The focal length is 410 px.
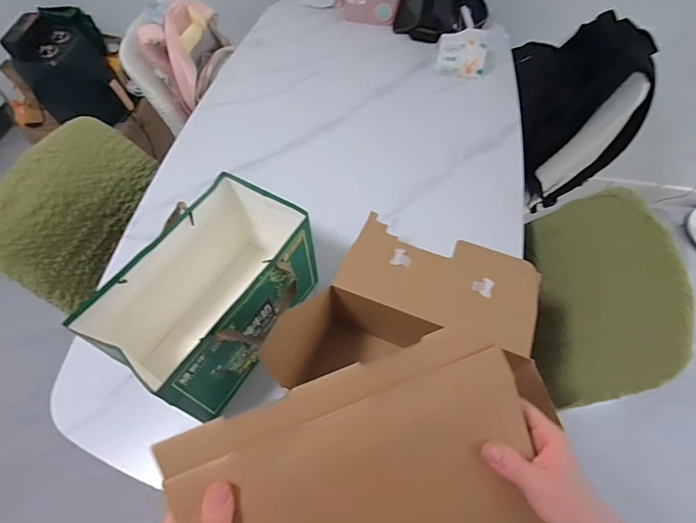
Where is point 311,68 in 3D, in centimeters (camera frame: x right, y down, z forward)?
(-9.7, -51.0, 107.2)

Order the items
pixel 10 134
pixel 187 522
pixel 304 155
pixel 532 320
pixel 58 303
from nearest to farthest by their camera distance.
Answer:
pixel 187 522, pixel 532 320, pixel 58 303, pixel 304 155, pixel 10 134

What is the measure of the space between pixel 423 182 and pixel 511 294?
43.1cm

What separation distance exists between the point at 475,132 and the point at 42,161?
0.929 meters

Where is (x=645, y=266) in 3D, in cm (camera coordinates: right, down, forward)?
(51.0, 0.9, 69.6)

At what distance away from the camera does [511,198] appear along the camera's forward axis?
86.1cm

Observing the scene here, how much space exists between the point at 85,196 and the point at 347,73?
0.695 meters

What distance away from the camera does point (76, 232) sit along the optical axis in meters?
0.877

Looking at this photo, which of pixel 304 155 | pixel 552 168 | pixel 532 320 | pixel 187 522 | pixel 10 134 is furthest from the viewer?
pixel 10 134

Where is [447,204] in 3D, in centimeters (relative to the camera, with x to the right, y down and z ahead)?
(22.7, -12.9, 92.1)

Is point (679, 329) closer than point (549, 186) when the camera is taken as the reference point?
Yes

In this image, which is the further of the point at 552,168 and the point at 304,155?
the point at 552,168

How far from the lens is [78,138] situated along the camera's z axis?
0.873 metres

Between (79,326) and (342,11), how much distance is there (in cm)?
109.4

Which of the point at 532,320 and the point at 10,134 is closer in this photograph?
the point at 532,320

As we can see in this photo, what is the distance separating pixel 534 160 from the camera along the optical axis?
110.7cm

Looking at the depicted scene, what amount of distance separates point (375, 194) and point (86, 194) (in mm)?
650

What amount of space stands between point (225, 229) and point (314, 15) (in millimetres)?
780

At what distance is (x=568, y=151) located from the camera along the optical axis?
1.058 meters

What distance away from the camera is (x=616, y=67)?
94.4 centimetres

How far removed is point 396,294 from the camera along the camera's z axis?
1.962ft

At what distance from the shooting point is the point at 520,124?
0.966 m

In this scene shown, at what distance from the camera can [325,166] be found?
3.209 feet
